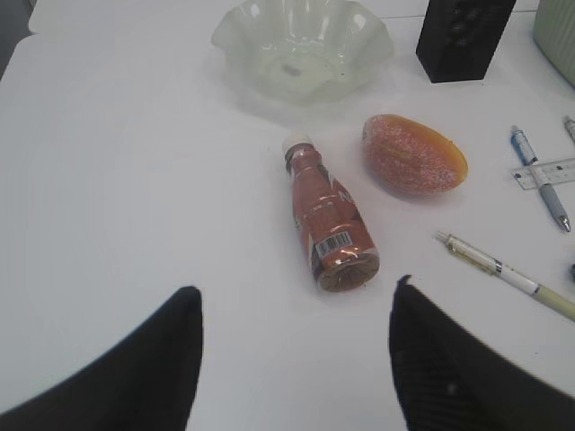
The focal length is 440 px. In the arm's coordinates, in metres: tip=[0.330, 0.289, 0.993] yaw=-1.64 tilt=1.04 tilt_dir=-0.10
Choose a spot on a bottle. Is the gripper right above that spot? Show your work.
Bottle: pixel (330, 216)
Where the gripper would land: below the image
Offset right in the image ≈ 0.041 m
Offset up in the image ≈ 0.169 m
Image right, in the arm's axes = (cos(yaw), sin(yaw)) = (cos(-1.64), sin(-1.64)) = (-0.069, -0.998)
Image up, in the arm's axes = (-sin(yaw), cos(yaw)) = (0.998, -0.069)
Move = offset right · image right + offset up · image up = 0.041 · (-0.069, -0.998) + 0.169 · (0.998, -0.069) = (0.166, -0.053) m
Target = tip + move = (0.330, 0.289) + (0.166, -0.053) = (0.496, 0.236) m
Length of the move = √(0.166² + (-0.053)²) = 0.174 m
Lined up (within 0.02 m)? 0.174 ≥ 0.02, so no
